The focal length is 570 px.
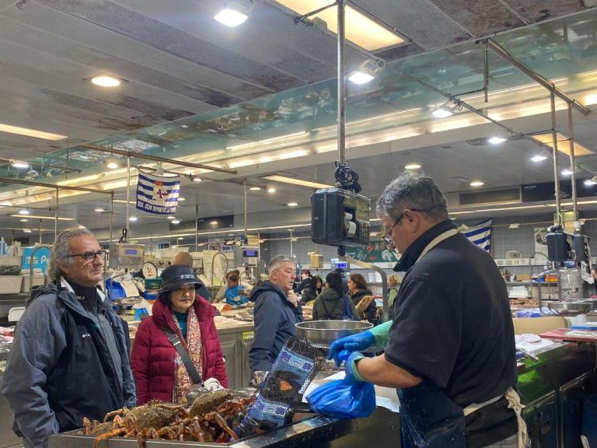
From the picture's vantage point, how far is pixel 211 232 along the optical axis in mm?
19407

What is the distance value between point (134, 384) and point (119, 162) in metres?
8.85

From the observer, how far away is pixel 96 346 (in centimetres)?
270

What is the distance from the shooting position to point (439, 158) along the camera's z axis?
9.98 m

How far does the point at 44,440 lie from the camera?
7.80ft

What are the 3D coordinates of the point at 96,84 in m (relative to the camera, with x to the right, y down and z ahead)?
(-1.89, -1.30, 5.22)

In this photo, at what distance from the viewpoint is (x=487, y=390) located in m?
1.95

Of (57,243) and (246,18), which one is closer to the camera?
(57,243)

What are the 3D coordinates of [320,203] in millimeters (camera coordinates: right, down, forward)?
(92, -87, 2418)

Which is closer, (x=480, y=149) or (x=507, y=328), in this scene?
(x=507, y=328)

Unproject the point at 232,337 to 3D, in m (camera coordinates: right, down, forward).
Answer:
(-0.86, 1.49, 7.38)

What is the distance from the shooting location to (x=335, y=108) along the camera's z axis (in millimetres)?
8185

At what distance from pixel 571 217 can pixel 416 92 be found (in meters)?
2.94

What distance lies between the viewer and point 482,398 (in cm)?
195

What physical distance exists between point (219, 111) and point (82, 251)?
18.1ft

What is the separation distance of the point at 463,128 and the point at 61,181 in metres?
9.71

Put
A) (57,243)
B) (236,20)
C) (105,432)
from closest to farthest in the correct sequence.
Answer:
(105,432)
(57,243)
(236,20)

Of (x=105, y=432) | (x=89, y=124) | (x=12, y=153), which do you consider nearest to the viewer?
(x=105, y=432)

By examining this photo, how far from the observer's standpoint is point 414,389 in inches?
76.9

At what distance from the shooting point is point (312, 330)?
90.3 inches

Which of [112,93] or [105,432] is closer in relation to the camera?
[105,432]

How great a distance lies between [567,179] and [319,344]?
1164 centimetres

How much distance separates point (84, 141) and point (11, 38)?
323 centimetres
